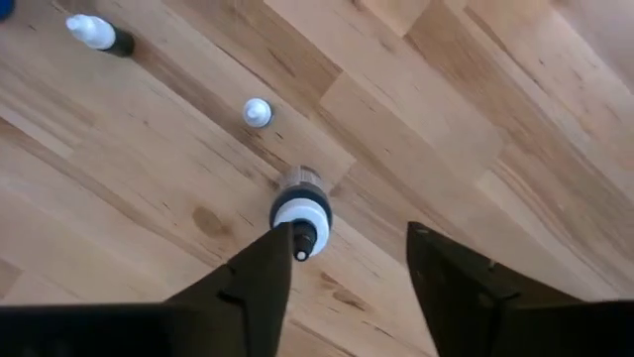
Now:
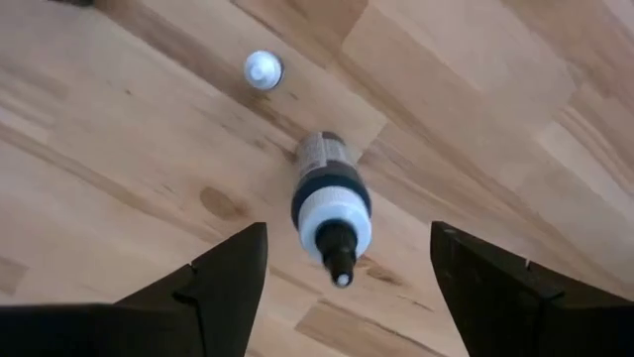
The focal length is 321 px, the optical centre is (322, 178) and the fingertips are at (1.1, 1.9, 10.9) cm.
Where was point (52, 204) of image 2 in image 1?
[61, 213]
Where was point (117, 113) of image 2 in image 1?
[133, 139]
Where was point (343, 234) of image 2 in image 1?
[306, 227]
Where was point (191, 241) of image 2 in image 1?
[180, 255]
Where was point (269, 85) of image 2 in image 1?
[261, 124]
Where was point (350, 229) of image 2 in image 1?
[312, 227]
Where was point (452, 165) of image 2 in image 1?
[408, 201]
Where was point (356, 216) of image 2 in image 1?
[319, 217]
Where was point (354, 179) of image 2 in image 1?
[320, 196]
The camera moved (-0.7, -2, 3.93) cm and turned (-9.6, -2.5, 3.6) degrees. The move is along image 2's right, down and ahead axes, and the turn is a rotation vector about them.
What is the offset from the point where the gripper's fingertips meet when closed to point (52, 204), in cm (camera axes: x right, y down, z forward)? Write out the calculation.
Match in image 1: (61, 213)
Lens distortion: small
With the camera's turn undone = (61, 213) rotated by (9.6, 2.5, -3.6) degrees = (86, 174)
Disparity in x = 86 - 52 = 34 px
Pixels from centre = 86 - 322 = -236 px
Depth = (focal length · move right - pixels from centre · move ahead) / disparity = (321 · (-0.7) - (-236) · 3.93) / 34 = (-224.7 - (-927.48)) / 34 = 702.78 / 34 = 20.7 cm
Right of the camera ≈ -17.7 cm
Down from the camera ≈ 1.7 cm
From the fingertips = (right, down, depth) - fingertips = (-17.7, 1.7, 20.7) - (1.1, 1.9, 10.9) = (-18.8, -0.2, 9.8) cm
Between the fingers? no
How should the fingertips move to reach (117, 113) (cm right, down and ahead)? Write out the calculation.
Match in image 1: (133, 139)
Lens distortion: small
With the camera's turn undone = (133, 139) rotated by (9.6, 2.5, -3.6) degrees = (142, 96)
Disparity in x = 142 - 117 = 25 px
Pixels from centre = 142 - 322 = -180 px
Depth = (focal length · move right - pixels from centre · move ahead) / disparity = (321 · (-0.7) - (-180) · 3.93) / 25 = (-224.7 - (-707.4)) / 25 = 482.7 / 25 = 19.3 cm
Right of the camera ≈ -12.5 cm
Down from the camera ≈ -4.0 cm
From the fingertips = (right, down, depth) - fingertips = (-12.5, -4.0, 19.3) - (1.1, 1.9, 10.9) = (-13.6, -5.9, 8.4) cm
Between the fingers? no
